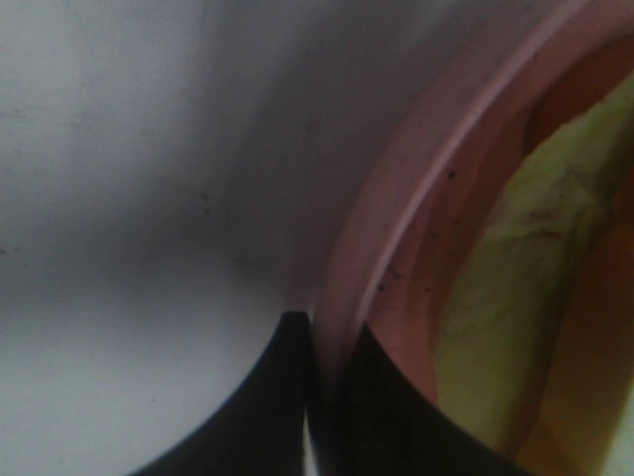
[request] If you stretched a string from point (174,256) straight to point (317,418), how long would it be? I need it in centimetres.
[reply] approximately 5.2 centimetres
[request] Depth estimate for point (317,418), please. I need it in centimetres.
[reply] approximately 10.3 centimetres
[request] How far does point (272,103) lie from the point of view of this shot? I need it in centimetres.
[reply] approximately 11.6 centimetres
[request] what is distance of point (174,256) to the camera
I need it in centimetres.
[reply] approximately 12.4 centimetres
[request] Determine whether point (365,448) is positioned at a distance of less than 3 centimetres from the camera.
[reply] no
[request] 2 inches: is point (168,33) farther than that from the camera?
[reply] yes
